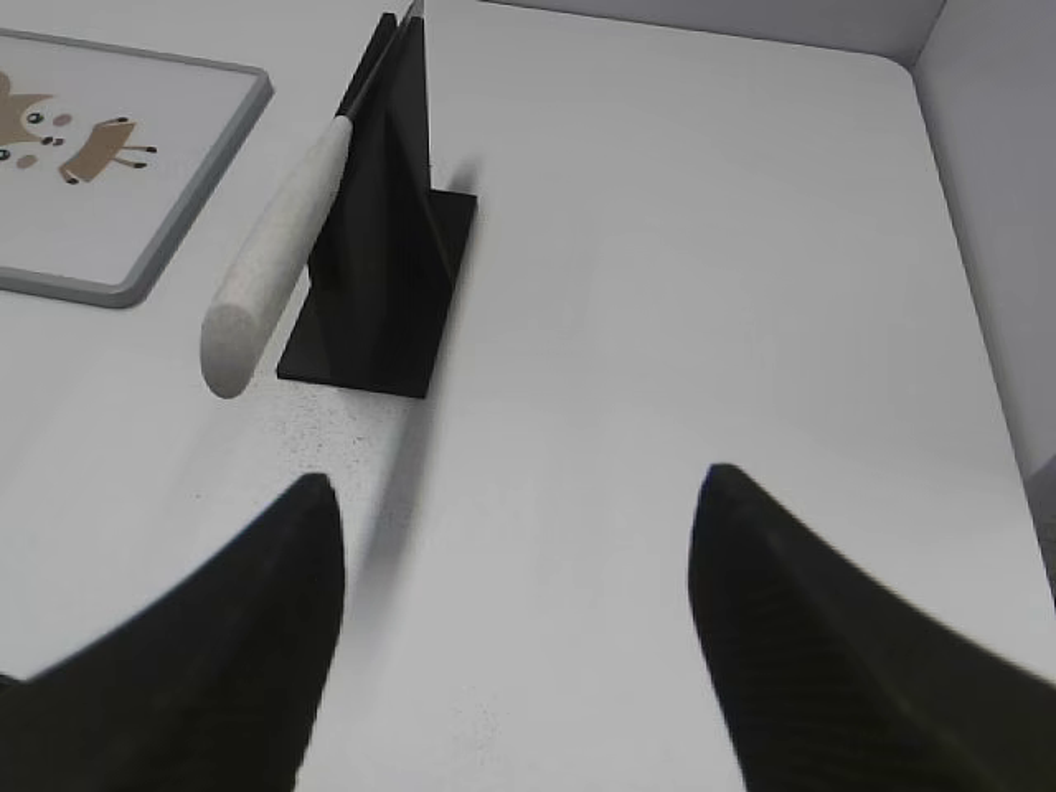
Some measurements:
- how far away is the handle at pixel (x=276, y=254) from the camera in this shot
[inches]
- 10.7 inches.
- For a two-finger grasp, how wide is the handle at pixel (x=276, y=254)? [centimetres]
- 2.0 centimetres.
